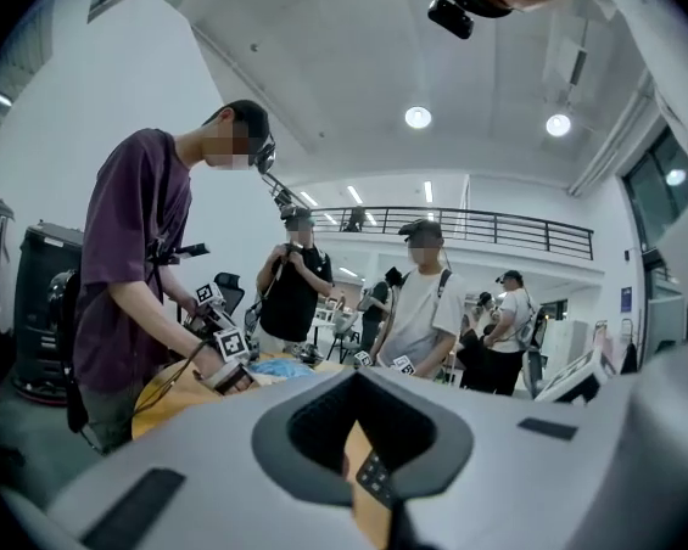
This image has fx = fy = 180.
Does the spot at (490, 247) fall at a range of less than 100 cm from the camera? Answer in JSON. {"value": false}
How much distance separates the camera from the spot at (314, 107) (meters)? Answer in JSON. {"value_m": 3.184}
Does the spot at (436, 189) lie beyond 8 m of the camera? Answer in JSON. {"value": false}
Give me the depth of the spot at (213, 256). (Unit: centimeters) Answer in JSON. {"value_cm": 177.1}
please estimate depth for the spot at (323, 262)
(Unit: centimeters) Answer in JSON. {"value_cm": 118.7}
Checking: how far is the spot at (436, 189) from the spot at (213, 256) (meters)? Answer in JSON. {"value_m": 4.841}
